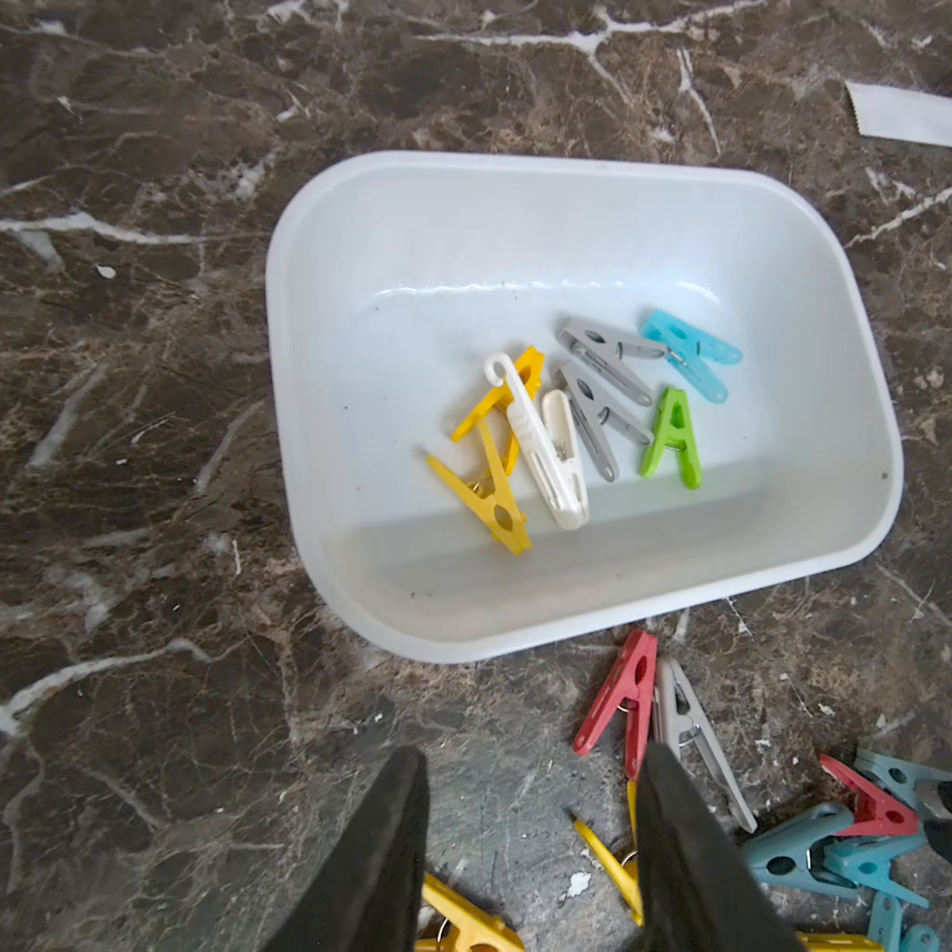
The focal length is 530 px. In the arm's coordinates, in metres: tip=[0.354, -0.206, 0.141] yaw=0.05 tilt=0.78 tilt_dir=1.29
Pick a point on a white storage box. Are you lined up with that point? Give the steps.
White storage box: pixel (287, 329)
Going straight down, the gripper lands at: (432, 693)
Gap right in the image ~ -0.058 m
Gap up in the image ~ 0.107 m
Image right, in the arm's axes = (cos(yaw), sin(yaw)) = (cos(0.05), sin(0.05)) = (0.999, 0.050)
Image up, in the arm's axes = (-sin(yaw), cos(yaw)) = (-0.050, 0.999)
Move = gap right * image right + gap up * image up = -0.058 * (0.999, 0.050) + 0.107 * (-0.050, 0.999) = (-0.063, 0.104) m
Target = tip + move = (0.354, -0.206) + (-0.063, 0.104) = (0.291, -0.102) m
Distance to move = sqrt((-0.063)**2 + 0.104**2) = 0.122 m
Lined up (within 0.02 m)? 0.122 >= 0.02, so no
